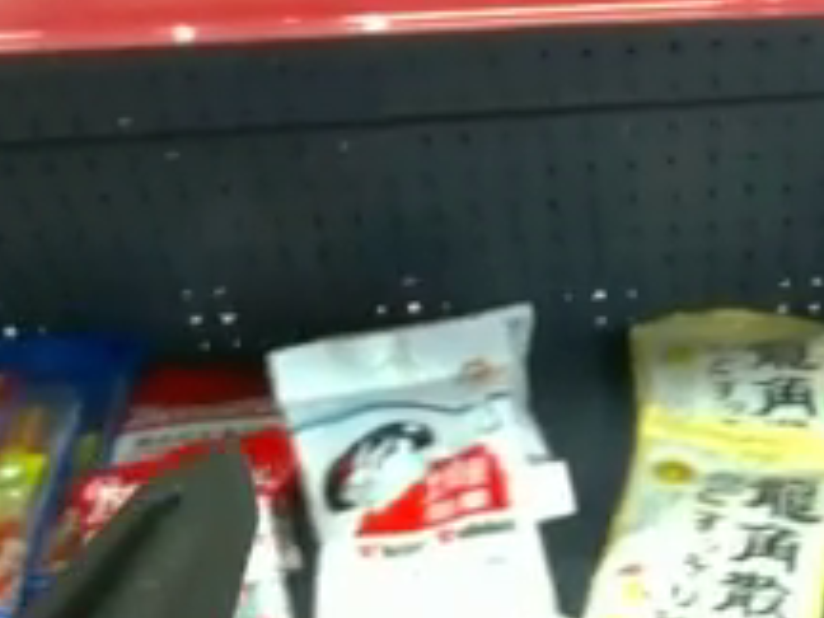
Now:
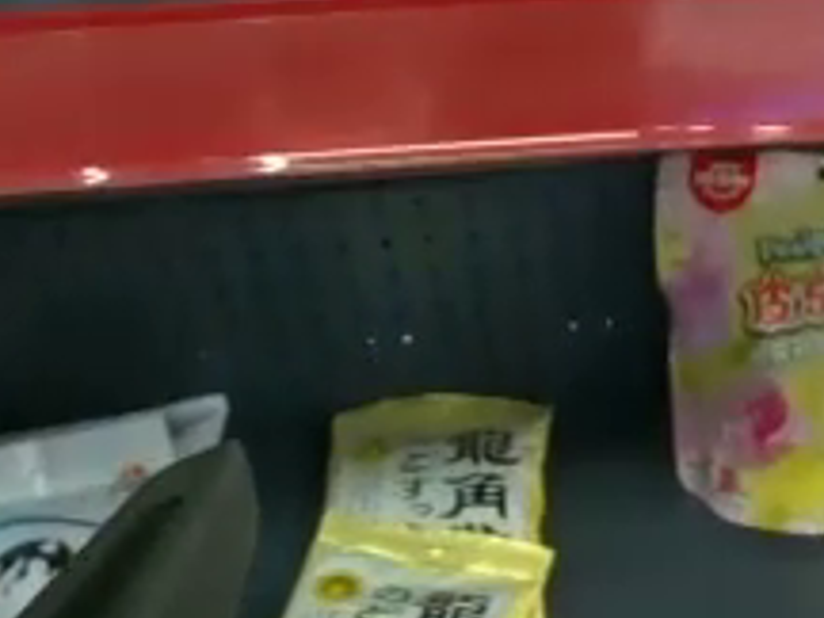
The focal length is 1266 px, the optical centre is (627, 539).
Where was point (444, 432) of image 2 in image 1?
[742, 342]
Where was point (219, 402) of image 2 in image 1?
[527, 310]
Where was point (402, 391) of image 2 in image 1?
[691, 306]
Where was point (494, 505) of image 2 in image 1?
[802, 404]
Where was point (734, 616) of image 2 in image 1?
out of view
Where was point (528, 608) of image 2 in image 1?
out of view
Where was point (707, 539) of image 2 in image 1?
out of view
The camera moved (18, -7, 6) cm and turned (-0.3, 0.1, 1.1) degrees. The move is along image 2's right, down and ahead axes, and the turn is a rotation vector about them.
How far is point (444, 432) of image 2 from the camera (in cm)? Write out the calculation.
Same point in image 1: (742, 342)
Lens distortion: small
With the camera's turn undone = (742, 342) rotated by (0.3, -0.1, -1.1) degrees = (736, 333)
Shift in x = 736 - 444 = 292 px
Pixels from centre = 736 - 627 = 109 px
Depth = (focal length · move right - pixels from centre · move ahead) / shift = (1266 · 18 - 109 · 6) / 292 = (22788 - 654) / 292 = 22134 / 292 = 75.8 cm
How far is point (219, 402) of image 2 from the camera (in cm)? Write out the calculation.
Same point in image 1: (527, 310)
Lens distortion: small
With the camera's turn undone = (527, 310) rotated by (0.3, -0.1, -1.1) degrees = (520, 305)
Shift in x = 520 - 219 = 301 px
Pixels from centre = 520 - 627 = -107 px
Depth = (focal length · move right - pixels from centre · move ahead) / shift = (1266 · 18 - (-107) · 6) / 301 = (22788 - (-642)) / 301 = 23430 / 301 = 77.8 cm
